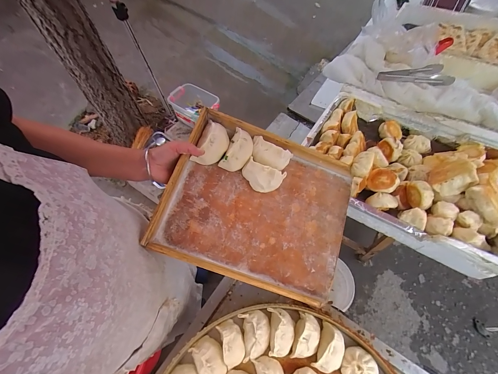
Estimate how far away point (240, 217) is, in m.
0.471
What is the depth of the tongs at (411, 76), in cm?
78.4
